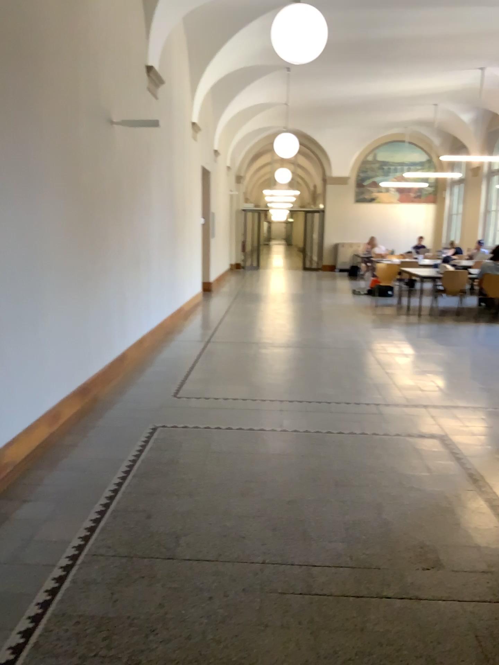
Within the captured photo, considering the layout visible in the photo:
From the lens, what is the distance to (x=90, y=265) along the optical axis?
4.57 meters

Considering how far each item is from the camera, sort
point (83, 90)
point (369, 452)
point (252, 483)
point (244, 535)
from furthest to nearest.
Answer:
point (83, 90) > point (369, 452) > point (252, 483) > point (244, 535)

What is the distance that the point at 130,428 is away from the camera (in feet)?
13.3

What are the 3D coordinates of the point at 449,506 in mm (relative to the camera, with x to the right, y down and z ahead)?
(1075, 970, 2994)

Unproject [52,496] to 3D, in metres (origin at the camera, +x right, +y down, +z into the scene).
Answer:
(-1.06, 0.92, 3.02)

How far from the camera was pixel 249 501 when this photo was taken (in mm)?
3021

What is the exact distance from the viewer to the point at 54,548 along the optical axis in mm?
2547

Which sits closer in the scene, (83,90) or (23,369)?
(23,369)

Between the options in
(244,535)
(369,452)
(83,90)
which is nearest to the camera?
(244,535)

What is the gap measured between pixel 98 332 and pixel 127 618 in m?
3.05

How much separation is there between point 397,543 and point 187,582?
1.01 meters

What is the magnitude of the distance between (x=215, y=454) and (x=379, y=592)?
1.55 m

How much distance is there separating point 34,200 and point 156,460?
178cm

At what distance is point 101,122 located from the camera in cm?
473

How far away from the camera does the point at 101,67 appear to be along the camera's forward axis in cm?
474

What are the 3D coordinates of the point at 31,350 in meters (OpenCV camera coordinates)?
(-1.35, 0.16, 3.47)

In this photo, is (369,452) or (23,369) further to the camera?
(369,452)

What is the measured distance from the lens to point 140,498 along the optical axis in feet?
9.91

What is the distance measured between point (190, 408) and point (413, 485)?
194cm

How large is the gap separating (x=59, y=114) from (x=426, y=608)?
365 centimetres

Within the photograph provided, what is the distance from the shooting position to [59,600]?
2217 mm

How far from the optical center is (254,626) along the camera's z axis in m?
2.09
